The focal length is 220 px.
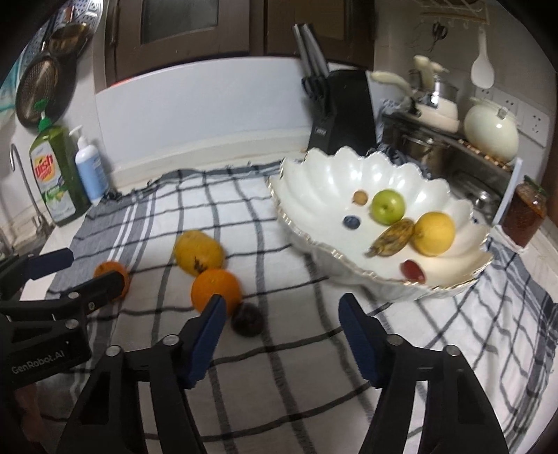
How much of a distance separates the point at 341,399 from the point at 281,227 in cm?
21.2

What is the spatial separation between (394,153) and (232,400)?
1.795 ft

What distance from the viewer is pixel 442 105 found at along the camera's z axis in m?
0.330

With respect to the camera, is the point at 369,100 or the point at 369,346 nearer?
the point at 369,346

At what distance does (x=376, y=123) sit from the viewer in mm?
492

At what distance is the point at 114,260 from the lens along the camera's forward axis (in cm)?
22.9

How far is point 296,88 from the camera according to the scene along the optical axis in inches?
16.71

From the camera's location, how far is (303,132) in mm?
500

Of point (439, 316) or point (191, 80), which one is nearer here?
point (439, 316)

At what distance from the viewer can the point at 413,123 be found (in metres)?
0.400

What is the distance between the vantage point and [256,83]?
1.284 ft

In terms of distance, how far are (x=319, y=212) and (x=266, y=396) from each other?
0.233 meters

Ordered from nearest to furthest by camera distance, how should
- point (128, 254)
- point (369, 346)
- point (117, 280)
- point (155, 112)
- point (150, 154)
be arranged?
point (369, 346) < point (117, 280) < point (128, 254) < point (155, 112) < point (150, 154)

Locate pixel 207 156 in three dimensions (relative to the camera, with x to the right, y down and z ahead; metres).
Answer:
(-0.173, -0.194, 0.452)

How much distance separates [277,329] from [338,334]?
52 mm

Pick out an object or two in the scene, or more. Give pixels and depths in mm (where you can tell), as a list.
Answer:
- lemon (434, 233): 199 mm
- plum (246, 318): 162 mm
- small banana (392, 241): 210 mm
- cream pot (492, 131)
- green apple (387, 206): 251 mm
- jar (525, 215)

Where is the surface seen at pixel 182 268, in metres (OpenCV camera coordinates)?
(-0.102, 0.029, 0.204)

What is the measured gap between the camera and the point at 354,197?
311mm
